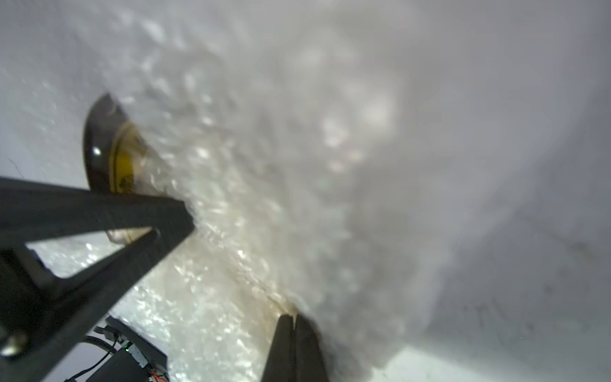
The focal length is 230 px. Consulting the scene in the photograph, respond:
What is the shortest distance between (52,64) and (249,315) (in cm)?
17.7

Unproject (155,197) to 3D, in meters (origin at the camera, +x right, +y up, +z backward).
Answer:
(-0.069, -0.003, -0.104)

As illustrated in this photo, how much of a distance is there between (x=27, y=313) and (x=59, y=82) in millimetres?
129

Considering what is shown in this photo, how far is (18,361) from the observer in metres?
0.074

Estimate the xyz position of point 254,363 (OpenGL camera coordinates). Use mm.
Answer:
(-26, -81, -115)

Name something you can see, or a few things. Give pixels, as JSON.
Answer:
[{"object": "plate", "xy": [124, 166]}]

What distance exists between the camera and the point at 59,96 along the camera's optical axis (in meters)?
0.144

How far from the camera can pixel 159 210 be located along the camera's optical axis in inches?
4.02

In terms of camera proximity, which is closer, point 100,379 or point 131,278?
point 131,278

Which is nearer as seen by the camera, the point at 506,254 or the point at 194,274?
the point at 506,254

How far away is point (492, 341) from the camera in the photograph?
72mm

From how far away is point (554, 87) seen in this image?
1.78 inches

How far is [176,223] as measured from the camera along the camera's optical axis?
10.9 cm

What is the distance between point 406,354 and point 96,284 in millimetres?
127

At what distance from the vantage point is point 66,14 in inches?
4.13

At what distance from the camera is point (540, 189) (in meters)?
0.052

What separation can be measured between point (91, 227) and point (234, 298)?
66 millimetres

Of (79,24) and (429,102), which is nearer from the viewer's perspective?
(429,102)
